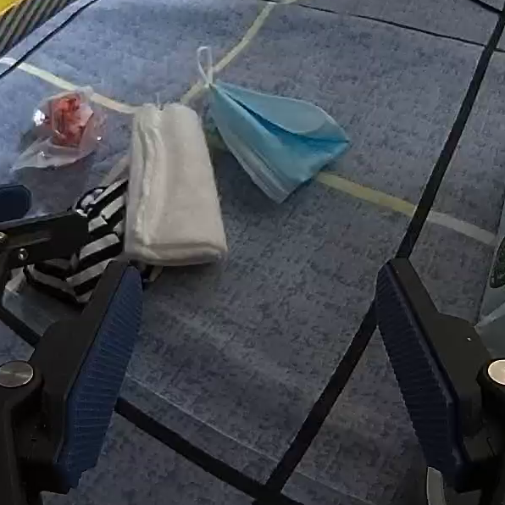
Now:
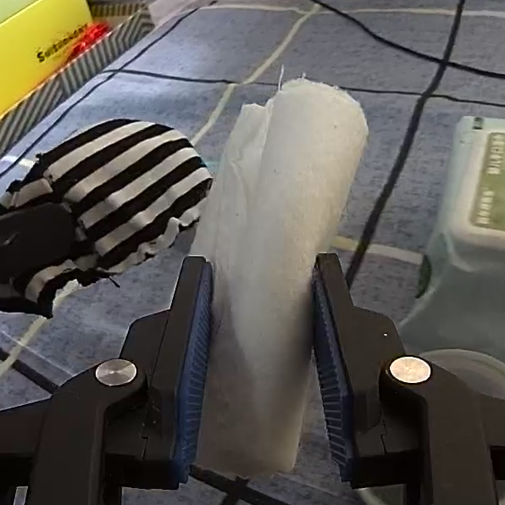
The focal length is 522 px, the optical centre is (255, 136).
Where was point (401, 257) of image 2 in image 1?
[464, 231]
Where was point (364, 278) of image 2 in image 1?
[423, 251]
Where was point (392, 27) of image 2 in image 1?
out of view
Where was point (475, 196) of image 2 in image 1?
out of view
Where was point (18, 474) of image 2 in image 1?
on the gripper
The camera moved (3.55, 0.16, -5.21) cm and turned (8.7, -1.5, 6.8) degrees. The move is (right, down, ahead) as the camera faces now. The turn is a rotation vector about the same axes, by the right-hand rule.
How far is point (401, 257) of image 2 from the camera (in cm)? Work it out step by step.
Same point in image 1: (464, 231)
Lens distortion: too large to triangulate
Estimated depth ~ 28.8 cm
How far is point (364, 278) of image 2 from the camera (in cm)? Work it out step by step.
Same point in image 1: (423, 251)
Lens distortion: too large to triangulate
Estimated depth ~ 28.3 cm
